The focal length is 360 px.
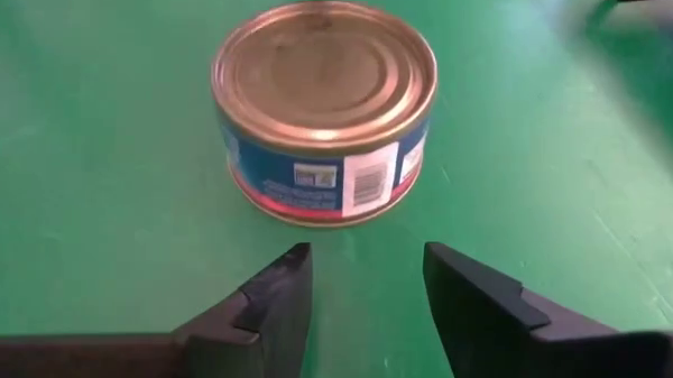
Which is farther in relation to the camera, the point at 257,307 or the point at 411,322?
the point at 411,322

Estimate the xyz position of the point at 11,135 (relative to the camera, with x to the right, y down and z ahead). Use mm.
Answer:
(-145, -24, 161)

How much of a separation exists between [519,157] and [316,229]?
0.316 feet

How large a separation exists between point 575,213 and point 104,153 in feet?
0.651

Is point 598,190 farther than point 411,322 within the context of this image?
Yes

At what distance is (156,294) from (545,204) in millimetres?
152

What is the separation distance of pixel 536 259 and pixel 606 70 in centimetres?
13.2

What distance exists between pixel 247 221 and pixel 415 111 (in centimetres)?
7.4

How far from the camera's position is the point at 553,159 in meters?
0.161

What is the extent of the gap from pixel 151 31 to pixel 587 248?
0.239m

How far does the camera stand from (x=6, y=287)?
0.405 feet

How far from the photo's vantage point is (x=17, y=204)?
0.464 feet

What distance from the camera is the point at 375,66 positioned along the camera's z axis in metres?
0.120

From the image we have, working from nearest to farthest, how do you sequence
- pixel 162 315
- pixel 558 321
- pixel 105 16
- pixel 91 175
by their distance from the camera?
pixel 558 321
pixel 162 315
pixel 91 175
pixel 105 16

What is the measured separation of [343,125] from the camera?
0.107m

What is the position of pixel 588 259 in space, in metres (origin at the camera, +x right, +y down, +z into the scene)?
(0.094, 0.026, 0.135)

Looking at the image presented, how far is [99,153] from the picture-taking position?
15.7 cm

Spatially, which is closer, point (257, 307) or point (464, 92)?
point (257, 307)

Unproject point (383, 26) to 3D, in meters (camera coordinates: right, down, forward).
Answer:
(0.016, -0.057, 0.129)

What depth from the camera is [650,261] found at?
0.135 m

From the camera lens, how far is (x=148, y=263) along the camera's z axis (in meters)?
0.130

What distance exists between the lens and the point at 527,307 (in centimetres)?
6.5

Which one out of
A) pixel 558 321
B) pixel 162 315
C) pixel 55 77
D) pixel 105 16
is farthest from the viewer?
pixel 105 16
